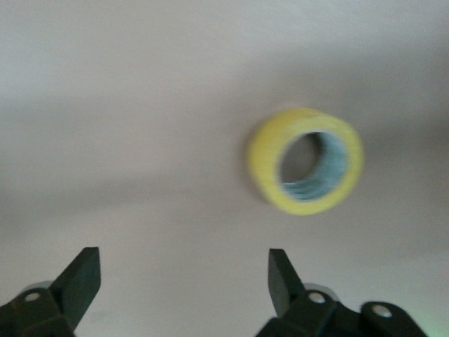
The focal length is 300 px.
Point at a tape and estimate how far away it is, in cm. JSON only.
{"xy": [330, 181], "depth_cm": 34.0}
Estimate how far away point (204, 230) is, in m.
0.37
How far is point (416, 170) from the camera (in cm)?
37.3
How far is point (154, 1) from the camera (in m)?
0.29
